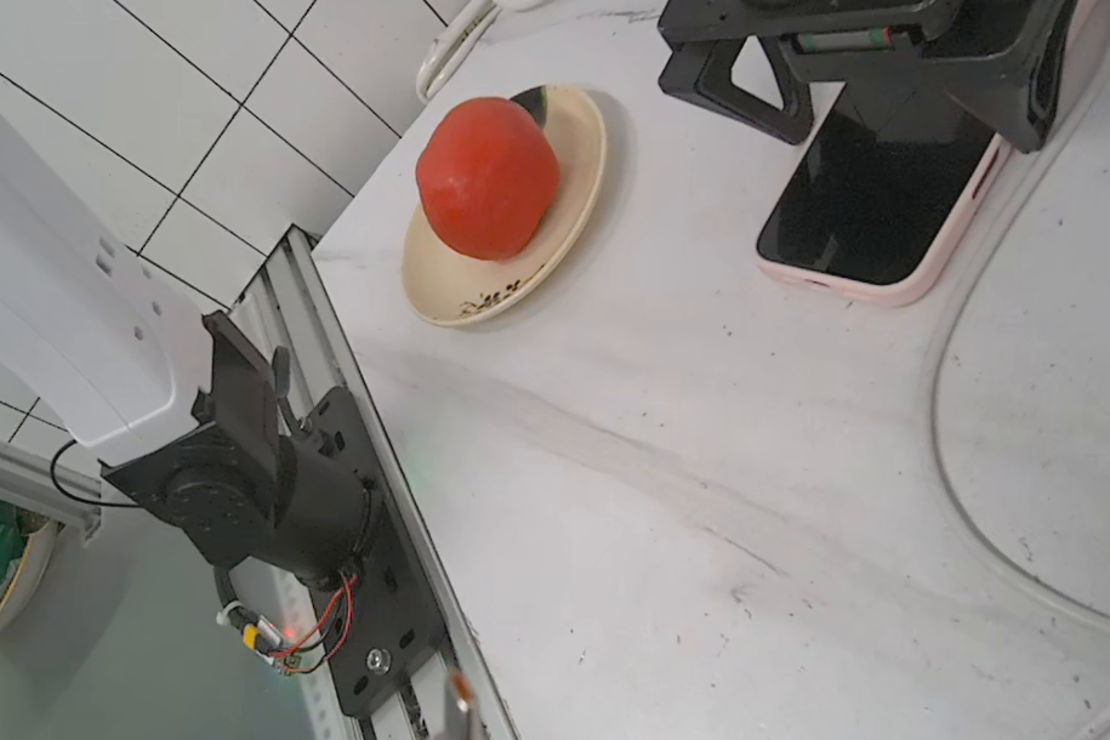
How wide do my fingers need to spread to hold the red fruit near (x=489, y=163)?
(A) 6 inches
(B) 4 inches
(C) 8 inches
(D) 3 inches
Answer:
D
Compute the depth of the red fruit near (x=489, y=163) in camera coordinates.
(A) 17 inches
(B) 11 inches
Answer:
A
